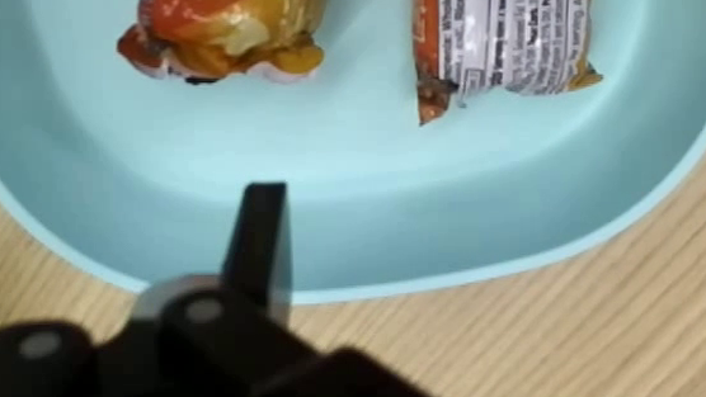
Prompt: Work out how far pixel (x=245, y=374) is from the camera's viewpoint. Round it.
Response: 10 cm

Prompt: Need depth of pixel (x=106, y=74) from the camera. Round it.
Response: 24 cm

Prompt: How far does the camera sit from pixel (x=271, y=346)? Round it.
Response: 11 cm

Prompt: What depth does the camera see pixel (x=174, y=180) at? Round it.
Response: 25 cm

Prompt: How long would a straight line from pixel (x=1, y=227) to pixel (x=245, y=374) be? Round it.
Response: 18 cm

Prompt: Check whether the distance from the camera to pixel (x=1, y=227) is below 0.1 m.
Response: Nope

